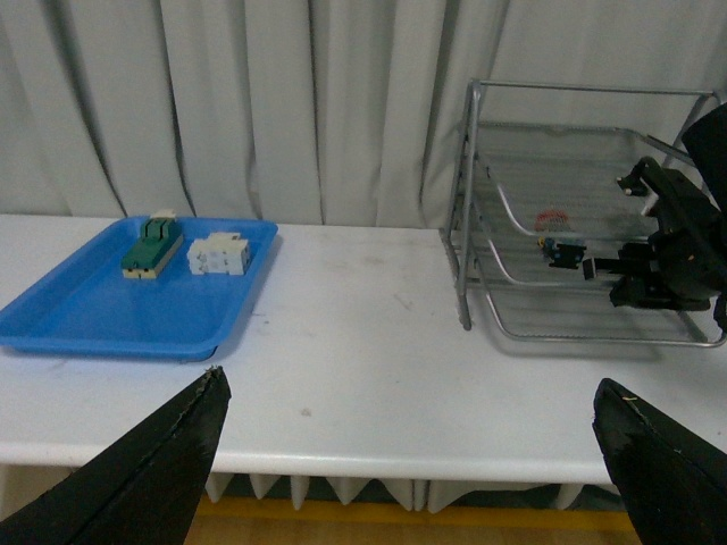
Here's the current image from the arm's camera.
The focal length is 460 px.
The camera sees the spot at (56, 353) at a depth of 488 millimeters.
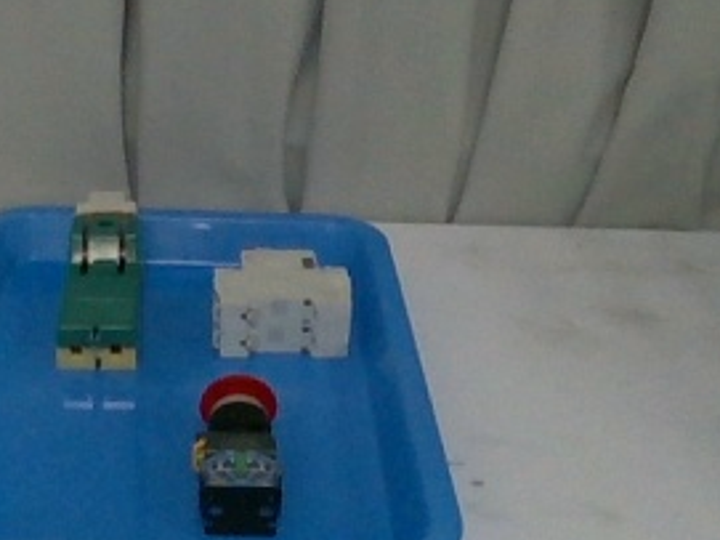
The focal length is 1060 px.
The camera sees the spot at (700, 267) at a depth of 760 millimeters.
